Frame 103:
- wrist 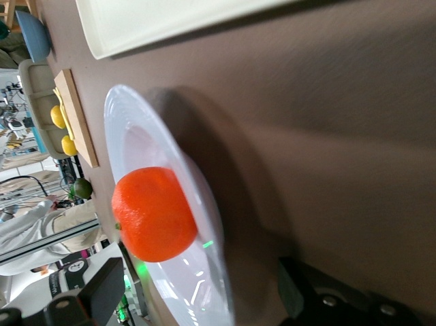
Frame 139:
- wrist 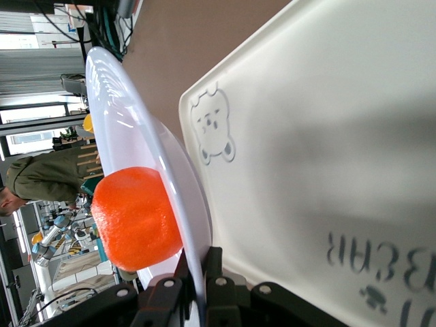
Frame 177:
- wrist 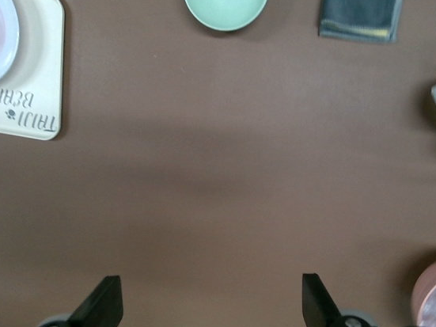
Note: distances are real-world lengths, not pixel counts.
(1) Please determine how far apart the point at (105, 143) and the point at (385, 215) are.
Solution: 54.3 centimeters
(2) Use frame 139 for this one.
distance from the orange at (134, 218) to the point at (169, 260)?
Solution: 8.1 centimeters
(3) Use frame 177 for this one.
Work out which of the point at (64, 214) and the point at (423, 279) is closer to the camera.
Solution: the point at (423, 279)
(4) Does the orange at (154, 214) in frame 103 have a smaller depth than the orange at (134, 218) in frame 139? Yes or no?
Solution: no
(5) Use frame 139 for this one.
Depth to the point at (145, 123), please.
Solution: 12.2 centimeters
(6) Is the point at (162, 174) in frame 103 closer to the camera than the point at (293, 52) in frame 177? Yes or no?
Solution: yes
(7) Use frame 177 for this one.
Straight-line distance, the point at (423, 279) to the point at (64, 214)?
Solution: 69.0 centimeters
